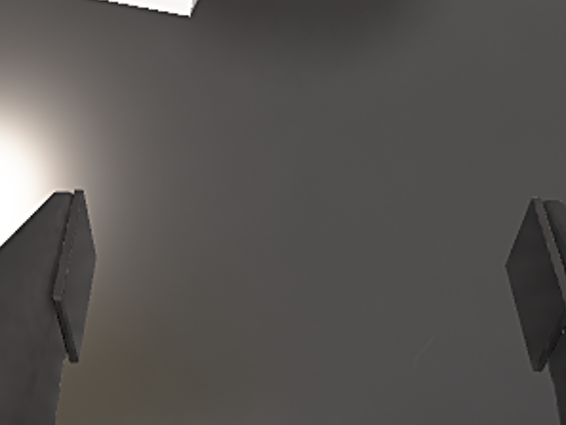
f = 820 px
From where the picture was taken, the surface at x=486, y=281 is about 28.5 cm away.
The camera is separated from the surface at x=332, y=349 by 29.9 cm.
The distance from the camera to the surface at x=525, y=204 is 27.2 cm.
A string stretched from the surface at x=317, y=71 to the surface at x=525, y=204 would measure 8.1 cm.
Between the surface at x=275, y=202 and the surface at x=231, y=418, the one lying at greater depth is the surface at x=231, y=418.
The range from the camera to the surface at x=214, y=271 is 28.4 cm.
